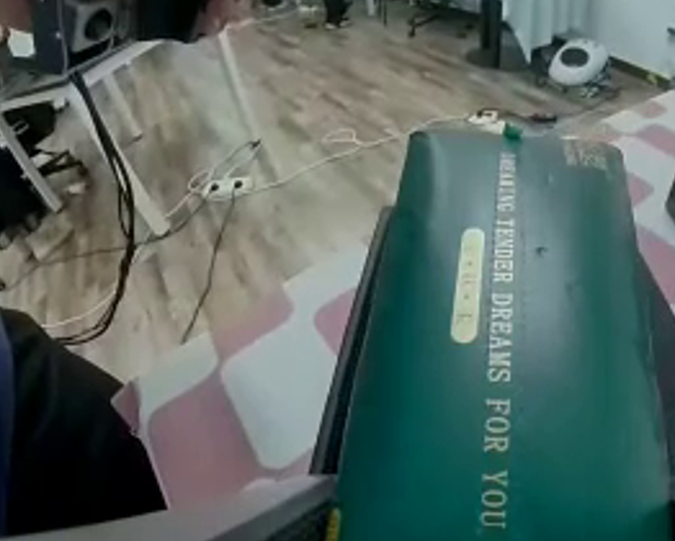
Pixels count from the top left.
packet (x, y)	490,282
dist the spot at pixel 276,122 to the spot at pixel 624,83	8 ft
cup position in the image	no cup in this image
